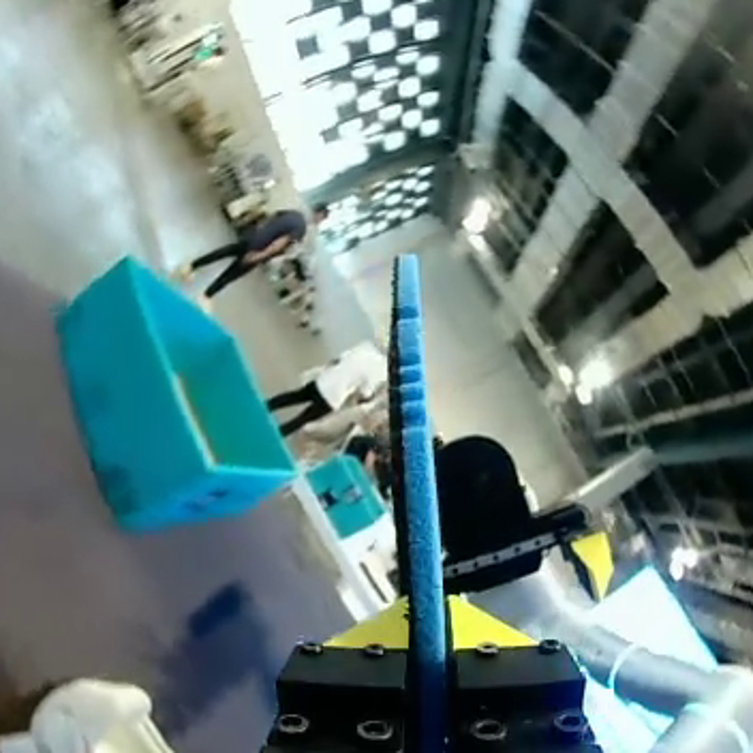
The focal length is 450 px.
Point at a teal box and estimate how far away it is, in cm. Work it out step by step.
Location: (345, 488)
Edges: (329, 461), (366, 526)
Apparent size = sqrt((366 - 329)**2 + (526 - 461)**2) = 75 px
Real size ~ 27.3 cm
Depth = focal length * real size / apparent size = 450 * 27.3 / 75 = 163.8 cm
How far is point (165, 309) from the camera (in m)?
0.57
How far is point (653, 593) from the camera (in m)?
1.93
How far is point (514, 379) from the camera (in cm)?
750.9
